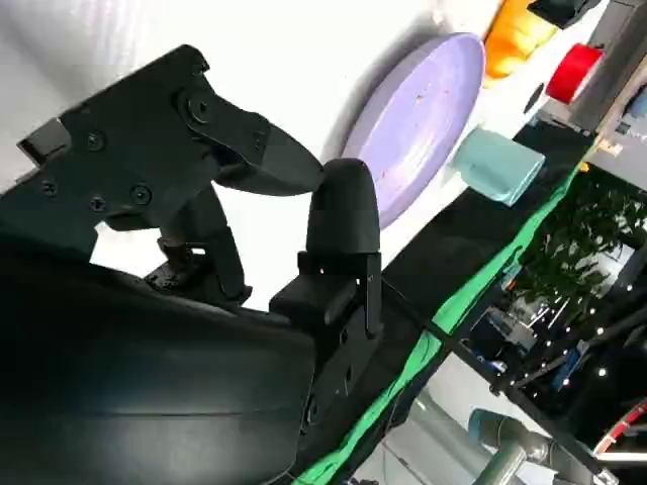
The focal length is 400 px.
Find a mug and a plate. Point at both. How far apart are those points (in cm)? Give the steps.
Mug: at (496, 167), depth: about 51.2 cm
Plate: at (426, 120), depth: about 37.7 cm
Difference in the image plane: about 12.8 cm
Depth difference = 51.2 - 37.7 = 13.5 cm
Straight-line distance = sqrt(difference in the image plane^2 + depth difference^2) = sqrt(12.8^2 + 13.5^2) = 18.6 cm
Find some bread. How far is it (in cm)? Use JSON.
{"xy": [516, 34], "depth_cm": 37.0}
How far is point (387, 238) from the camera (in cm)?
54.3
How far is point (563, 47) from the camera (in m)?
0.63
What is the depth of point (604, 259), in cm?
398.4
